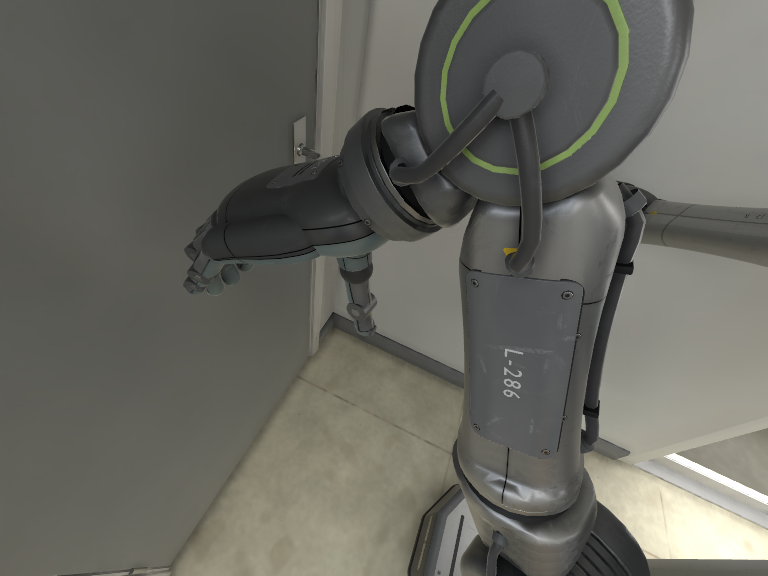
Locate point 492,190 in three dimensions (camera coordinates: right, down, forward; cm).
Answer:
(3.7, -3.3, 10.8)

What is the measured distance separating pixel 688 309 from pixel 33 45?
125.3 centimetres

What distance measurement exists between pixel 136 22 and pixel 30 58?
9.9cm

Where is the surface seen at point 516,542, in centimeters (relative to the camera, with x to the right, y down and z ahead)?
(8.1, 15.6, 19.7)

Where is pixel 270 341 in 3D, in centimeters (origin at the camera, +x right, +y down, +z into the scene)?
(-33.6, 15.8, 95.3)

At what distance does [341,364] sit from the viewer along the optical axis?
1.473 metres

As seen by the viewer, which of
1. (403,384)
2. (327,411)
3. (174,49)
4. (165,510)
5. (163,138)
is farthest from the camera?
(403,384)

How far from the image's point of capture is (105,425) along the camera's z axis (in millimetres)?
481

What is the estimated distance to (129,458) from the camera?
567mm

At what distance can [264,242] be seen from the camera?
0.172 meters

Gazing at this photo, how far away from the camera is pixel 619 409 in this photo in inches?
47.79

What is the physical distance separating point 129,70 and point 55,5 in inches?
2.60

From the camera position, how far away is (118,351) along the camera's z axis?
446mm

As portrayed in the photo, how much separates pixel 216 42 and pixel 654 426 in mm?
1671

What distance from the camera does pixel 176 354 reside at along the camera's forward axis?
567 millimetres

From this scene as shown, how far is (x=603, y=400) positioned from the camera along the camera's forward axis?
1214 mm

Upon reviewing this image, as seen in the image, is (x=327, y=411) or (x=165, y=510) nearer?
(x=165, y=510)

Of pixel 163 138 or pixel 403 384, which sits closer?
pixel 163 138

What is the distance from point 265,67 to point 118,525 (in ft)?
2.846

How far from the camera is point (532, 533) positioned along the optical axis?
187 millimetres

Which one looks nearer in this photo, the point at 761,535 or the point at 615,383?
the point at 615,383

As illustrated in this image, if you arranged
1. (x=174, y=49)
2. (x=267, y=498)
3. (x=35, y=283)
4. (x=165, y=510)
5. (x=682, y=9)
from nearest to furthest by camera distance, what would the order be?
(x=682, y=9) → (x=35, y=283) → (x=174, y=49) → (x=165, y=510) → (x=267, y=498)

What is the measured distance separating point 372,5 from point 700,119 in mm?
674
